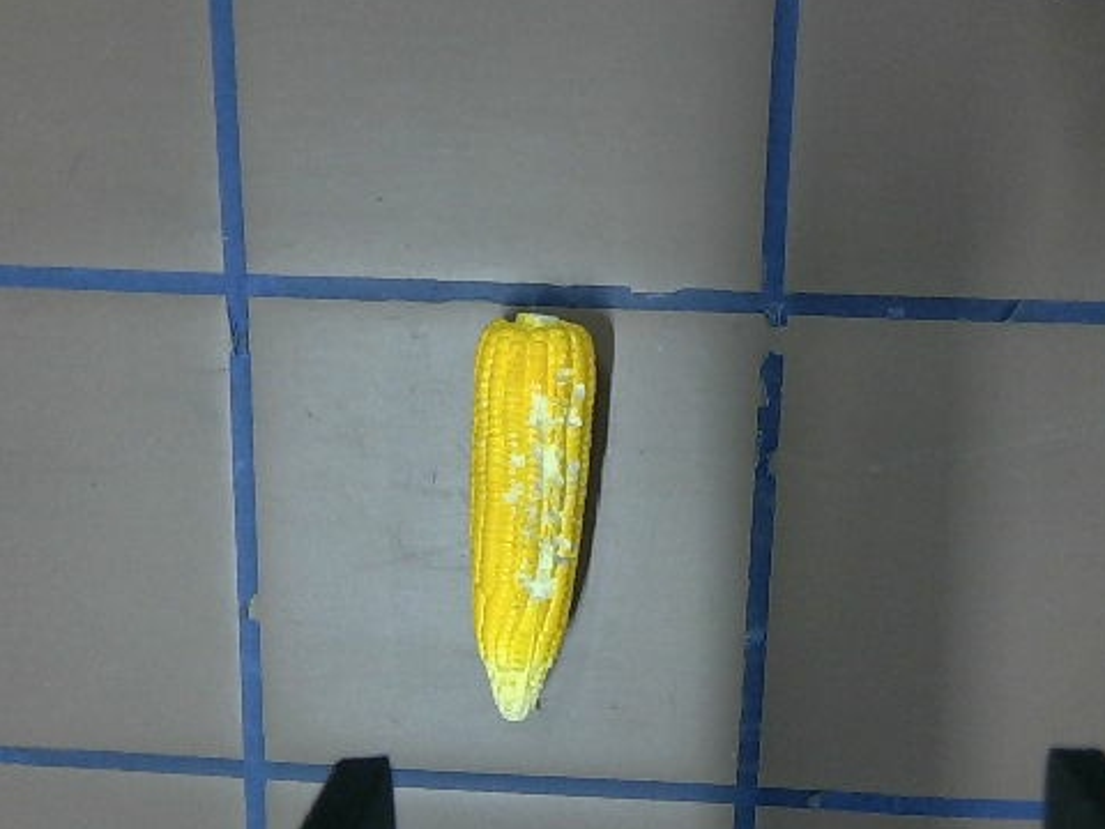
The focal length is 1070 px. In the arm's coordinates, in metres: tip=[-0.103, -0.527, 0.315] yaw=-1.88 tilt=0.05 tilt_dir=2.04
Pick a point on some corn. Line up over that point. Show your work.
Corn: pixel (537, 358)
Spot straight below the gripper: (687, 414)
Offset right in the image: about -0.061 m
Offset up in the image: about 0.033 m
Image right, in the arm's axes = (cos(yaw), sin(yaw)) = (cos(-1.88), sin(-1.88)) = (-0.304, -0.953)
Image up, in the arm's axes = (-sin(yaw), cos(yaw)) = (0.953, -0.304)
Move = offset right * image right + offset up * image up = -0.061 * (-0.304, -0.953) + 0.033 * (0.953, -0.304) = (0.050, 0.048) m
New position = tip + move = (-0.103, -0.527) + (0.050, 0.048) = (-0.053, -0.479) m
Length of the move = sqrt(0.050^2 + 0.048^2) = 0.069 m
Lined up before the move (within 0.02 m)? 0.069 >= 0.02, so no
